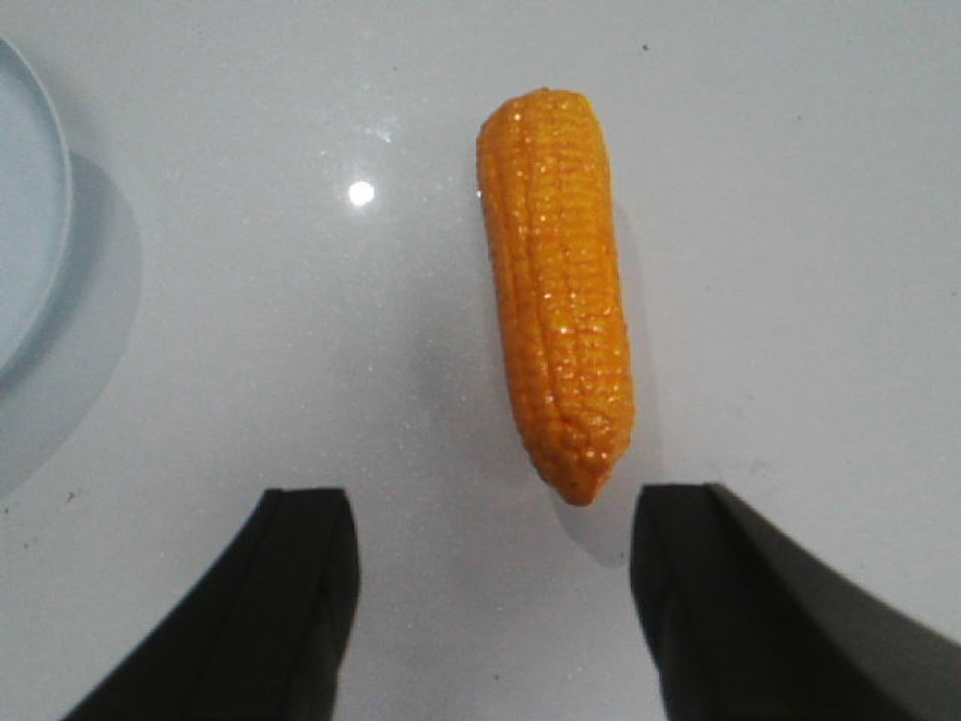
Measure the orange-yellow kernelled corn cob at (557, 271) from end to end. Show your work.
Real span ≈ 13.0 cm
Endpoints: (532, 92), (591, 502)
Span in the image = √((591 − 532)² + (502 − 92)²) = 414 px
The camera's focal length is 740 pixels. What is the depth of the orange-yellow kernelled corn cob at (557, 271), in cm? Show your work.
Distance = focal length × real span / span in the image = 740 × 13.0 / 414 = 23.2 cm
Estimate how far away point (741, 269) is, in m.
0.26
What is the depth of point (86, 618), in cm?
24.2
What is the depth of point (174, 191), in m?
0.29
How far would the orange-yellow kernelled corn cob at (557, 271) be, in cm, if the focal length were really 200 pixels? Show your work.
Distance = focal length × real span / span in the image = 200 × 13.0 / 414 = 6.3 cm
